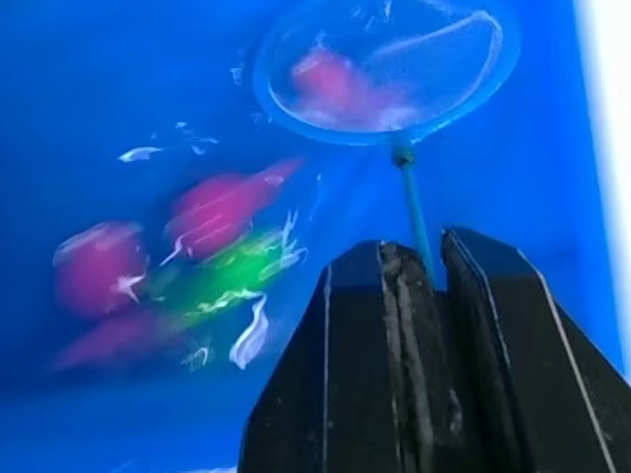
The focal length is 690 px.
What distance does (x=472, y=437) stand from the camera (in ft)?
0.209

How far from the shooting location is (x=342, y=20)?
0.203 meters

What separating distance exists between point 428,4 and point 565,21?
40 millimetres

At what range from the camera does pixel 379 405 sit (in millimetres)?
61

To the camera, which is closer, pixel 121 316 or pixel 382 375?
pixel 382 375

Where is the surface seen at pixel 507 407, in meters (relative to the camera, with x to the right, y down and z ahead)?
(0.017, 0.015, 0.061)

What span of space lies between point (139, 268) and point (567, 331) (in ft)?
0.477

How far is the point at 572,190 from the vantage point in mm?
185

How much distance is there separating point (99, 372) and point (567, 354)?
146 millimetres

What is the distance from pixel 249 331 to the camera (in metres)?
0.198

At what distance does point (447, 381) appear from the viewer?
0.224 feet

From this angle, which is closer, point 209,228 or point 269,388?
point 269,388

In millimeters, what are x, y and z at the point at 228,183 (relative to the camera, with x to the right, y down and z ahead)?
(-25, -16, 202)

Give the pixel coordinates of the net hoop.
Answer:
(388,58)

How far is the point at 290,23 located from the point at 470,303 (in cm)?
15.4

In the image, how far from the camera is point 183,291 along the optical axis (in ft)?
0.642

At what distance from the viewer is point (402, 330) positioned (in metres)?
0.073
